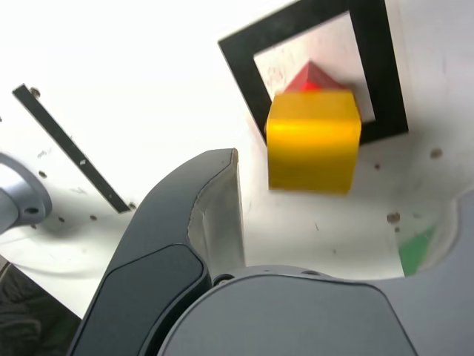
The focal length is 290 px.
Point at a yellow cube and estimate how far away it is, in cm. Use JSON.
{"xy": [313, 148], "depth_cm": 12.8}
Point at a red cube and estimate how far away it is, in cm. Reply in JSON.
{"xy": [309, 78], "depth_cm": 16.0}
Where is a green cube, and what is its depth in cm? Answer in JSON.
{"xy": [415, 248], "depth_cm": 25.2}
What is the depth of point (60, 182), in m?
0.309
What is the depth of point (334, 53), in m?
0.177
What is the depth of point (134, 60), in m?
0.209
